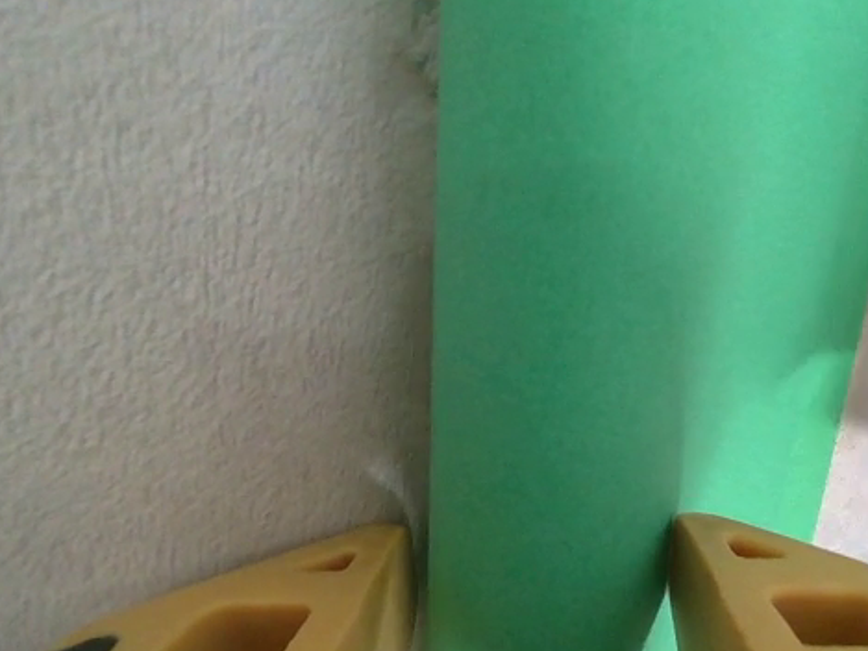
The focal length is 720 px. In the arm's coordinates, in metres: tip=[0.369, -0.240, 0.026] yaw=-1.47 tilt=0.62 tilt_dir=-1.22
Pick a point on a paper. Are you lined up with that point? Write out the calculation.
Paper: pixel (665, 219)
Spot straight below the gripper: (535, 548)
Offset right in the picture: about 0.004 m
Offset up in the picture: about 0.047 m
Picture right, in the arm's axes = (cos(yaw), sin(yaw)) = (cos(-1.47), sin(-1.47)) = (0.101, -0.995)
Picture up, in the arm's axes = (-sin(yaw), cos(yaw)) = (0.995, 0.101)
Move = offset right * picture right + offset up * picture up = 0.004 * (0.101, -0.995) + 0.047 * (0.995, 0.101) = (0.047, 0.001) m
New position = tip + move = (0.369, -0.240) + (0.047, 0.001) = (0.416, -0.239) m
Length of the move = sqrt(0.047^2 + 0.001^2) = 0.047 m
Lined up (within 0.02 m)? 0.047 >= 0.02, so no
